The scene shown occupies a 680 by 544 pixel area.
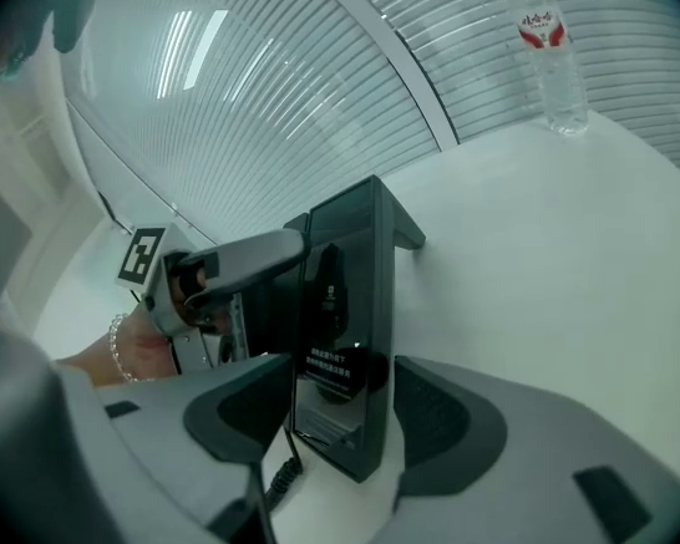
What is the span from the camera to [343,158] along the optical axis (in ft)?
1.324

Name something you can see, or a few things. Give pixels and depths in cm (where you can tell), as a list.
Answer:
- telephone (348, 316): 10.7 cm
- clear water bottle (547, 47)

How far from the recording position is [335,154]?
0.401 metres

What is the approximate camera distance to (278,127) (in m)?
0.374

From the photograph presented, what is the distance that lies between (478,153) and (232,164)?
0.633 metres

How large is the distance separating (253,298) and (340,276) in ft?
0.345

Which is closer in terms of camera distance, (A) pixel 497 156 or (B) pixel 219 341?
(B) pixel 219 341

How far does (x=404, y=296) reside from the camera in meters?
0.198

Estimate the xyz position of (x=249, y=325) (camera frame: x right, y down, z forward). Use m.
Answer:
(-0.087, 0.052, 0.170)

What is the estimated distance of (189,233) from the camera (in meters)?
0.920

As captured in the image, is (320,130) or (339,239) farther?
(320,130)

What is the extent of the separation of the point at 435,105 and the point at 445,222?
21.2 centimetres

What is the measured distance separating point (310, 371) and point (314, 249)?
0.089m

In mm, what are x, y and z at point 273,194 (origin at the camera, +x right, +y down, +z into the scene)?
(-212, -244, 555)

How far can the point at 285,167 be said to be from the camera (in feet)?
1.519

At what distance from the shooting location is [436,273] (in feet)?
0.598

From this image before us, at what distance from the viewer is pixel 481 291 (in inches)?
5.66
